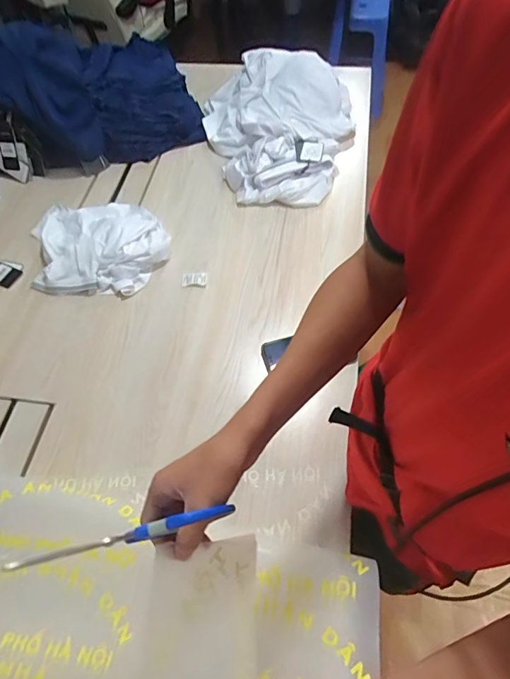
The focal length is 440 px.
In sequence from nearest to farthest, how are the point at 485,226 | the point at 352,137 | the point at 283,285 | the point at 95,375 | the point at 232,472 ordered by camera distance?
the point at 485,226 < the point at 232,472 < the point at 95,375 < the point at 283,285 < the point at 352,137

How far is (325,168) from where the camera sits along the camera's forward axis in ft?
3.358

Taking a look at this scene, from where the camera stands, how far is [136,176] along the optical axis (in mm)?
1133

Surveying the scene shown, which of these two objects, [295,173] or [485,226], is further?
[295,173]

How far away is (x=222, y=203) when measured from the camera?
1024 millimetres

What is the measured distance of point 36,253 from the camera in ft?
3.305

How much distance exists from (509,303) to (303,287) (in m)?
0.665

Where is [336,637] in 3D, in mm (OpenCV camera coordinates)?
(99, 362, 531)

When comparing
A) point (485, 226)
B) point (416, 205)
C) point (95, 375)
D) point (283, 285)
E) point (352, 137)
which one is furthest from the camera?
point (352, 137)

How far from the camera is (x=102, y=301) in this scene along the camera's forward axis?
898 millimetres

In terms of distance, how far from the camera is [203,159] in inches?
44.91

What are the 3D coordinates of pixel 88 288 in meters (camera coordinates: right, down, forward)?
(-0.347, -0.107, 0.911)

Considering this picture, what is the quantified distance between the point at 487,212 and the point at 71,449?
27.09 inches

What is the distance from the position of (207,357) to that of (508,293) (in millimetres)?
637

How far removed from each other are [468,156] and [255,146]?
86.4 centimetres

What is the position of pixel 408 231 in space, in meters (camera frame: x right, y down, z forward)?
(0.131, -0.092, 0.372)

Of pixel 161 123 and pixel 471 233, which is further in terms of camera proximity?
pixel 161 123

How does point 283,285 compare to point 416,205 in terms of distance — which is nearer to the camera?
point 416,205

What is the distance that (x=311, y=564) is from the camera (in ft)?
1.951

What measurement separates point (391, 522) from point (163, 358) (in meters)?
0.500

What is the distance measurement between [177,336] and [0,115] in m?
0.799

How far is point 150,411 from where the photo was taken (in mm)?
785

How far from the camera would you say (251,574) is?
1.541 ft
